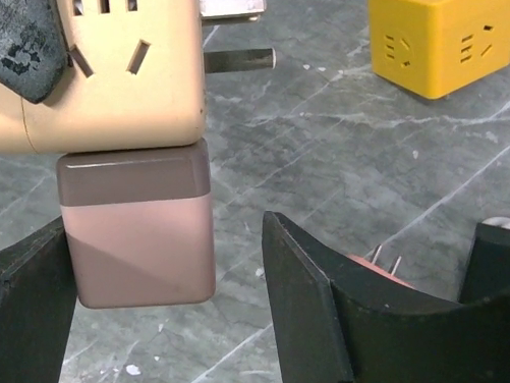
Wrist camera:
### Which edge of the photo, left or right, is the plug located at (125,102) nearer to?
Left.

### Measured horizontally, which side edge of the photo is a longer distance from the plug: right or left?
Right.

